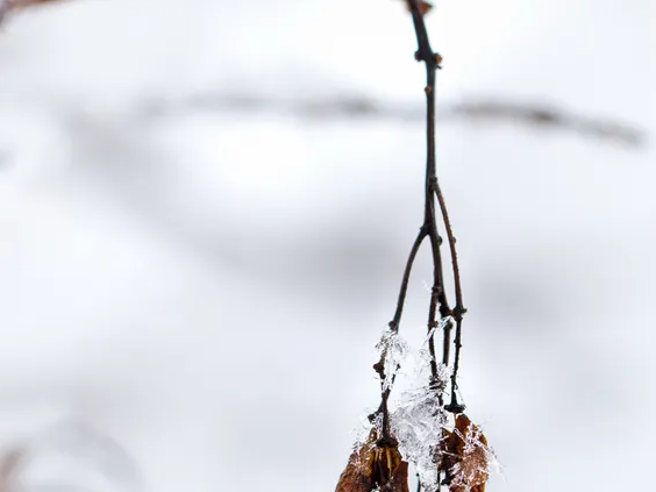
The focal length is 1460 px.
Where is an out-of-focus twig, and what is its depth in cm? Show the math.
Pixel: (396, 112)
Opposite edges: (144, 102), (641, 130)
Size in the image = √((641 - 144)² + (130 - 102)²) = 498 px
Actual size ≈ 7.9 cm
Distance from the camera = focal length × actual size / size in the image = 1460 × 7.9 / 498 = 23.2 cm
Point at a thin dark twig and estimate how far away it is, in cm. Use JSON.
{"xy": [428, 180], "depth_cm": 14.1}
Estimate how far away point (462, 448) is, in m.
0.15
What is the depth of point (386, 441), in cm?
14.7
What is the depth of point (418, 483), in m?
0.15
